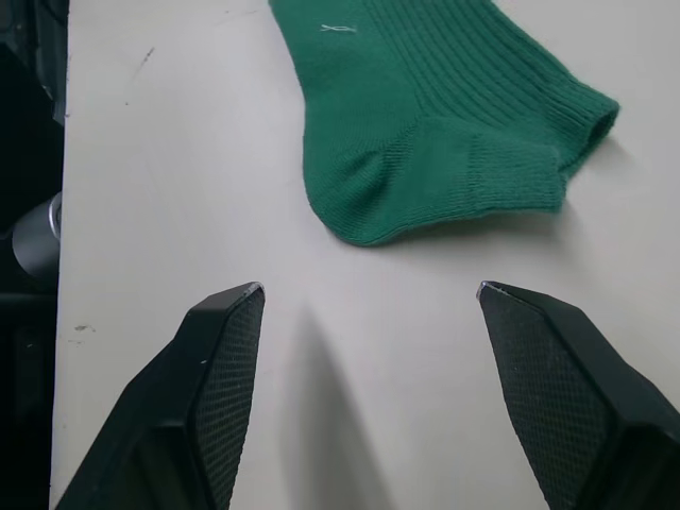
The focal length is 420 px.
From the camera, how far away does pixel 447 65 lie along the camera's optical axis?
0.527 ft

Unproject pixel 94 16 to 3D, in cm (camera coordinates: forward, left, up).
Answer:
(24.2, 14.5, 14.0)

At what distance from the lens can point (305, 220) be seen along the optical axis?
15.1 cm

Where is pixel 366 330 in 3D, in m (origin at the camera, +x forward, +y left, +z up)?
(0.130, -0.008, -0.024)

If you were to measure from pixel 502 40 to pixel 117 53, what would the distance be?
19.6 cm

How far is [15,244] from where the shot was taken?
323 mm

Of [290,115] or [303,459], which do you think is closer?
[303,459]

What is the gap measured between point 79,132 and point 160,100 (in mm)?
45

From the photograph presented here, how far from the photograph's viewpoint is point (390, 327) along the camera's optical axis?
0.129 m

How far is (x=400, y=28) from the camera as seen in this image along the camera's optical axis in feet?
0.570

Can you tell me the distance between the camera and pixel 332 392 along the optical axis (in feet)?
0.410

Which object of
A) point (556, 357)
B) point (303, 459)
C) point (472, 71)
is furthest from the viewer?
point (472, 71)

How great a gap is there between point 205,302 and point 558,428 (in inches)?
2.69

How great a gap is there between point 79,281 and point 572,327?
0.169 m

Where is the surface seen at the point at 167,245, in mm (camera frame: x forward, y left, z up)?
(159, 66, 3)

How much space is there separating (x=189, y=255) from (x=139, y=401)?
10.1 cm

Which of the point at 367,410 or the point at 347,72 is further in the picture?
the point at 347,72

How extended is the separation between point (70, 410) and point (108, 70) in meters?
0.173

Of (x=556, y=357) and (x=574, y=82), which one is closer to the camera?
(x=556, y=357)

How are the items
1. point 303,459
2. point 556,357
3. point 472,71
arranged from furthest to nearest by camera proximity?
point 472,71 → point 303,459 → point 556,357

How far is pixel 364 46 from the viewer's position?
0.172 meters

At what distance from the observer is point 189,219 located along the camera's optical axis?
163 millimetres

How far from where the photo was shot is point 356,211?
0.461ft
